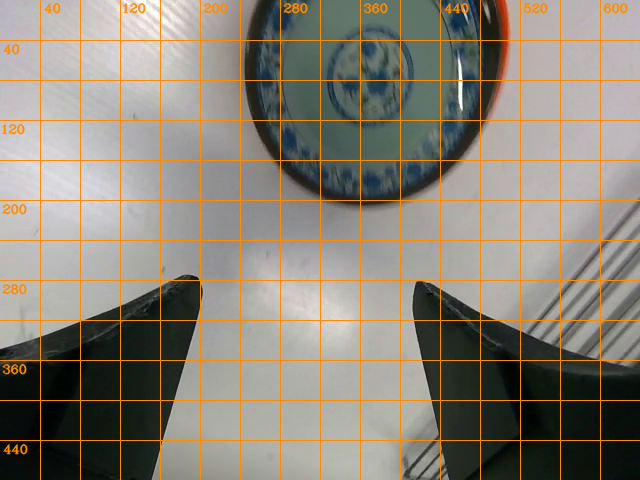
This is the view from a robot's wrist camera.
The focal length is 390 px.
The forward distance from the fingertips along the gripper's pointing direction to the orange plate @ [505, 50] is 15.4 centimeters.
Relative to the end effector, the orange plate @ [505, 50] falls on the right.
